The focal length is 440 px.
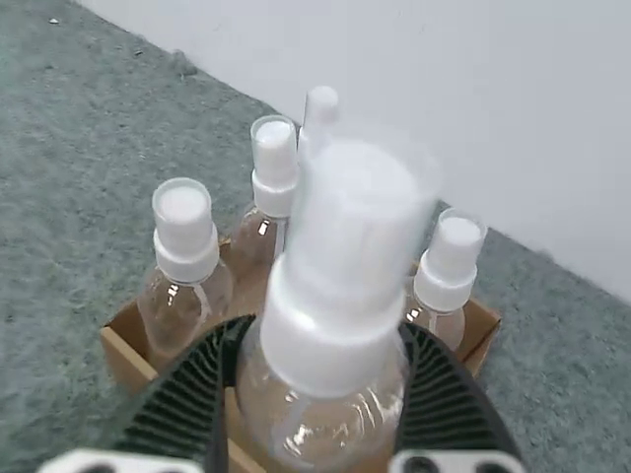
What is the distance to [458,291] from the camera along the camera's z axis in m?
0.177

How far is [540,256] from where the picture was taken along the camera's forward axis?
15.16 inches

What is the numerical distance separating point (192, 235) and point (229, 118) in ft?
1.004

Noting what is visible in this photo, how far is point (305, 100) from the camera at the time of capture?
419 millimetres

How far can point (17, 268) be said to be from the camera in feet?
0.896

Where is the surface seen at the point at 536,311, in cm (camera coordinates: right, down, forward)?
(16.3, 5.8, 34.3)

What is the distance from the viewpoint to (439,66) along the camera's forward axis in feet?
1.112

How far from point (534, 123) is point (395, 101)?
0.110 m

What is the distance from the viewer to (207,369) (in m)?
0.096

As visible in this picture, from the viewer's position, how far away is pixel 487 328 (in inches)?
10.52

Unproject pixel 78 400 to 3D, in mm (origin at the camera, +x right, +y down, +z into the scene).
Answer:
(-128, 85, 231)

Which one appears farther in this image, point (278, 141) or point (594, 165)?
point (594, 165)

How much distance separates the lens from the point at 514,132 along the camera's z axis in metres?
0.334

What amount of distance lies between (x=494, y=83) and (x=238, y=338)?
0.291 meters

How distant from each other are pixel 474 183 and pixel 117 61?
1.202ft

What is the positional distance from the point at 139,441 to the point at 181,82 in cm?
43.2

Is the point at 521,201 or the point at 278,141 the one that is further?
the point at 521,201

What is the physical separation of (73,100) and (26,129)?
5.4 cm

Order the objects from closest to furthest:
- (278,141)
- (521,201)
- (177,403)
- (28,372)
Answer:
(177,403) < (278,141) < (28,372) < (521,201)

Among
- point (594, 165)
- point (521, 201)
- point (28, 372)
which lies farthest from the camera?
point (521, 201)

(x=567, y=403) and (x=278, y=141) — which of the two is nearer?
(x=278, y=141)

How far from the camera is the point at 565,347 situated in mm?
326

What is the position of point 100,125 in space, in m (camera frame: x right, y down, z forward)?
(-0.190, -0.094, 0.378)
